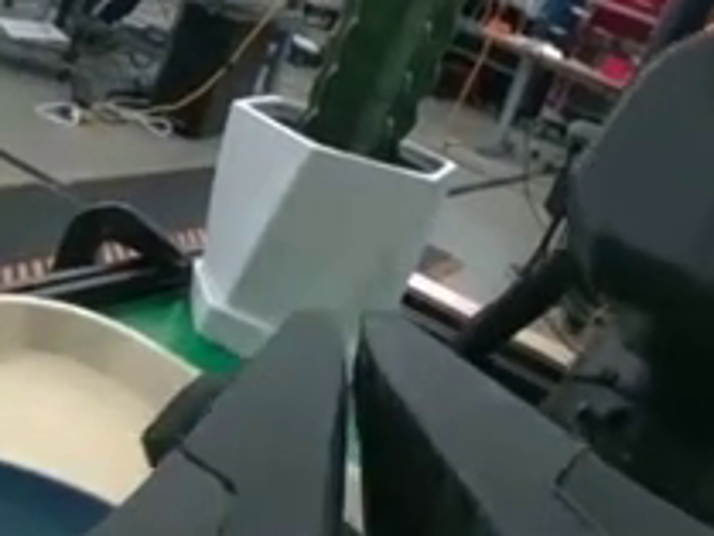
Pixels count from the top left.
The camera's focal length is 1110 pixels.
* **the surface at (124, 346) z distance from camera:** 56.5cm.
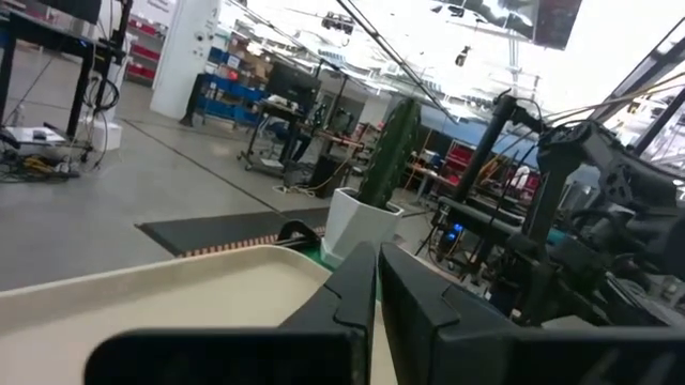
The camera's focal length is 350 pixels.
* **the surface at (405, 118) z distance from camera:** 64.6cm.
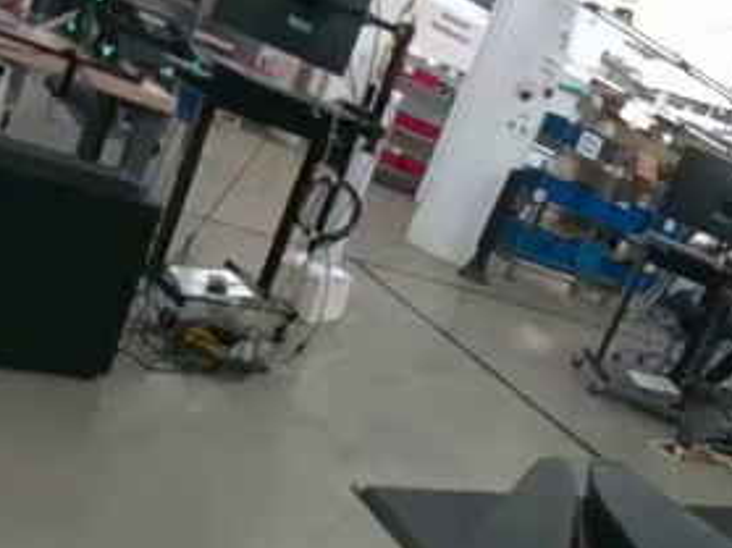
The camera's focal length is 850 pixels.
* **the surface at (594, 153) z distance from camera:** 603.7cm.
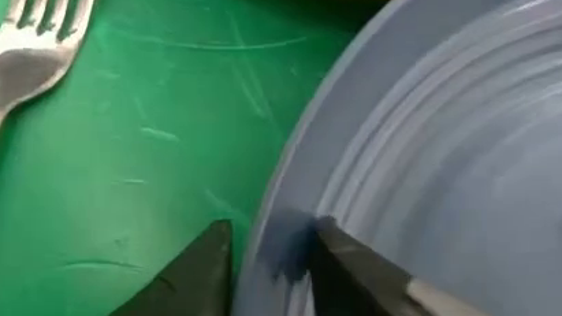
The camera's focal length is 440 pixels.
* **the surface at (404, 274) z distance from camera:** 7.8cm.
